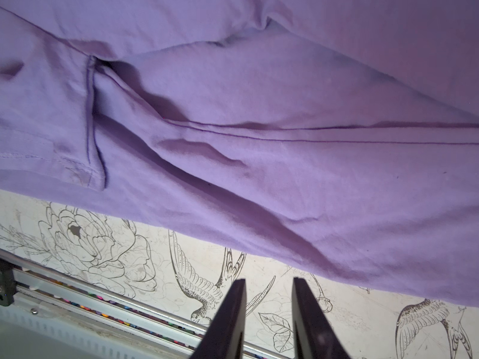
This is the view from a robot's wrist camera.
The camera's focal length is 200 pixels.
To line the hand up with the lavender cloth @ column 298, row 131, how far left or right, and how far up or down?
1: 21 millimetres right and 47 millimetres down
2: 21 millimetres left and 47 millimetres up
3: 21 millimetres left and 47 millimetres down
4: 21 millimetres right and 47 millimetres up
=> 4
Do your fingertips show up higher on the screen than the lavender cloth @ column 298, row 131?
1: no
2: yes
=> 1
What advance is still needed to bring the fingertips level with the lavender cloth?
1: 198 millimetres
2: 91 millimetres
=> 2
